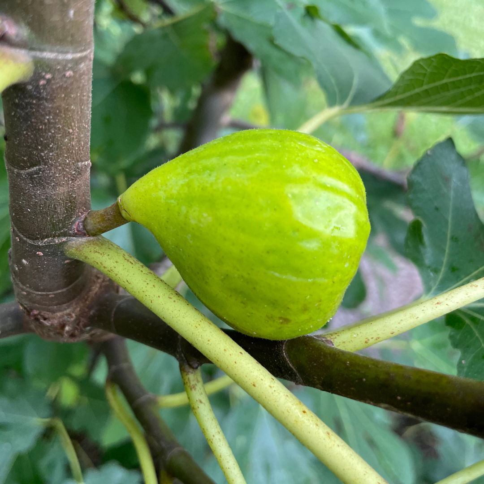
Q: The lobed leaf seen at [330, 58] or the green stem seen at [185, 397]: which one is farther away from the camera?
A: the lobed leaf
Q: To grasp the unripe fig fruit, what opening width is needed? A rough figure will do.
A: 4 centimetres
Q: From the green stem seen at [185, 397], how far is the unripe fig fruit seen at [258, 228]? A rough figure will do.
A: 7 centimetres
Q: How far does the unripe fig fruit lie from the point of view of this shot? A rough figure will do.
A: 12 centimetres
